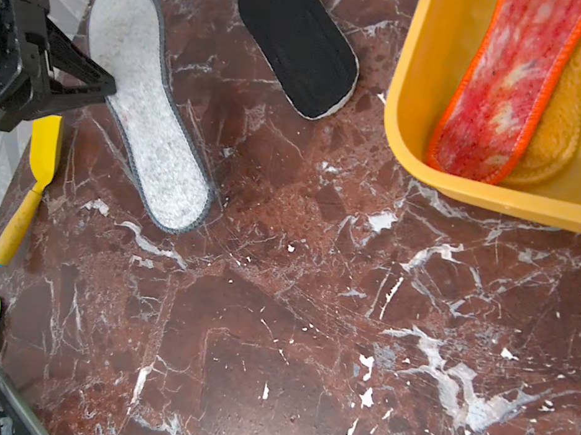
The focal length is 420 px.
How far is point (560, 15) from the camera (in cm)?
26.5
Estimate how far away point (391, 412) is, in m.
0.290
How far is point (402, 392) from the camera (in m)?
0.290
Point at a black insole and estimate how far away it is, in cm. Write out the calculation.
Position in the image: (292, 28)
Edges: (257, 44), (325, 9)
Size in pixels = sqrt((325 - 257)^2 + (44 - 9)^2) = 76 px
Actual size: about 6.9 cm
Depth = focal length * actual size / size in pixels = 420 * 6.9 / 76 = 38.1 cm
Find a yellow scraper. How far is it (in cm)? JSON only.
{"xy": [7, 251], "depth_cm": 54.4}
